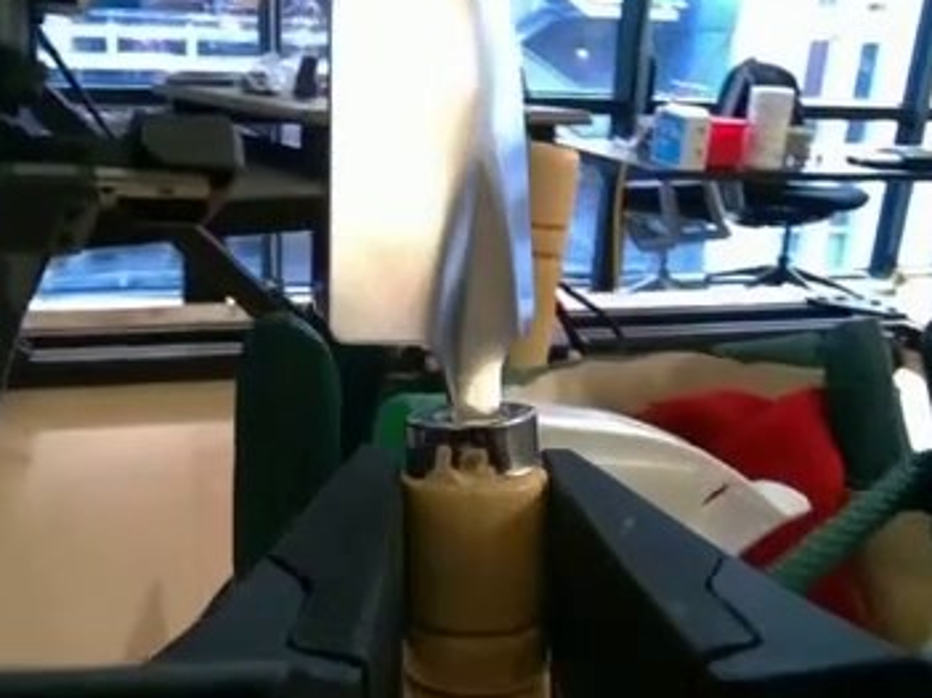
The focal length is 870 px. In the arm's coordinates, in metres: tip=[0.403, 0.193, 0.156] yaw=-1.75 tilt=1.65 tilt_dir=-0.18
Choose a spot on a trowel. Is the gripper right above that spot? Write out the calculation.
Trowel: at (436, 147)
Going straight down, the gripper lands at: (483, 477)
Gap right in the picture: about -0.006 m
Gap up in the picture: about 0.003 m
Picture right, in the arm's axes = (cos(yaw), sin(yaw)) = (cos(-1.75), sin(-1.75)) = (-0.178, -0.984)
Picture up, in the arm's axes = (-sin(yaw), cos(yaw)) = (0.984, -0.178)
Move = gap right * picture right + gap up * picture up = -0.006 * (-0.178, -0.984) + 0.003 * (0.984, -0.178) = (0.004, 0.005) m
Goal = tip + move = (0.403, 0.193) + (0.004, 0.005) = (0.407, 0.198) m
Distance to move = sqrt(0.004^2 + 0.005^2) = 0.006 m
Lined up (within 0.02 m)? 0.006 < 0.02, so yes
